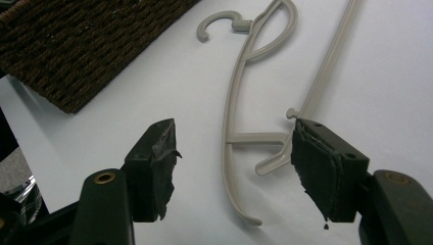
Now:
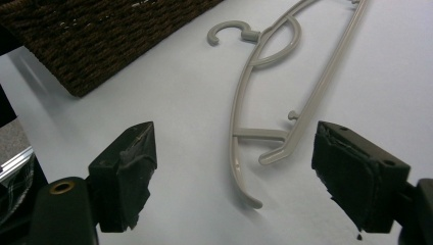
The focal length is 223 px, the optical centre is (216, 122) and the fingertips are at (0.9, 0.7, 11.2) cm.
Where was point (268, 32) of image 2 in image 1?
[260, 19]
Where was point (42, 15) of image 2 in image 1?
[16, 37]
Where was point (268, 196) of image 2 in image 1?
[269, 209]
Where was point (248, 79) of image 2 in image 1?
[242, 76]
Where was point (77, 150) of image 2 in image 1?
[77, 169]
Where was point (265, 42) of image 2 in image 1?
[257, 31]
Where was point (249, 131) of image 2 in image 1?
[244, 136]
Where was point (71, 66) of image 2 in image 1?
[58, 85]
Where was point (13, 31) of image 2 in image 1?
out of view
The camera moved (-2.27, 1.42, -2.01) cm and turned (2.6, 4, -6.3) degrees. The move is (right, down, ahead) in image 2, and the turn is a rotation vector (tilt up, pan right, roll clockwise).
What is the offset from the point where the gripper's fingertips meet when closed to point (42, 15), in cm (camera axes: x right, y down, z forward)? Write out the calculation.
Same point in image 1: (16, 37)
Lens distortion: small
Corrected for the turn = (16, 37) rotated by (-2.6, -4, 6.3) degrees = (1, 20)
Shift in x = 1 - 42 = -41 px
Pixels from centre = 1 - 216 = -215 px
Depth = (focal length * move right - pixels from centre * move ahead) / shift = (223 * (-2.27) - (-215) * (-2.01)) / (-41) = (-506.21 - 432.15) / (-41) = -938.36 / (-41) = 22.9 cm
Right of the camera ≈ -18.0 cm
Down from the camera ≈ -11.1 cm
From the fingertips = (right, down, depth) - fingertips = (-18.0, -11.1, 22.9) - (0.9, 0.7, 11.2) = (-18.9, -11.8, 11.7) cm
Would the fingertips close on that exact spot? no
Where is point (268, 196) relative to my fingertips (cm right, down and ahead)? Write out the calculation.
Same point in image 1: (269, 209)
Lens distortion: small
Corrected for the turn = (269, 209) rotated by (-2.6, -4, 6.3) degrees = (243, 224)
Shift in y = 224 - 196 = 28 px
Pixels from centre = 224 - 122 = 102 px
Depth = (focal length * move down - pixels from centre * move ahead) / shift = (223 * 1.42 - 102 * (-2.01)) / 28 = (316.66 - (-205.02)) / 28 = 521.68 / 28 = 18.6 cm
Right of the camera = (x - centre x) * depth / focal length = (268 - 216) * 18.6 / 223 = 4.3 cm
Down from the camera = (y - centre y) * depth / focal length = (196 - 122) * 18.6 / 223 = 6.2 cm
From the fingertips = (right, down, depth) - fingertips = (4.3, 6.2, 18.6) - (0.9, 0.7, 11.2) = (3.4, 5.5, 7.4) cm
Would the fingertips close on that exact spot? no
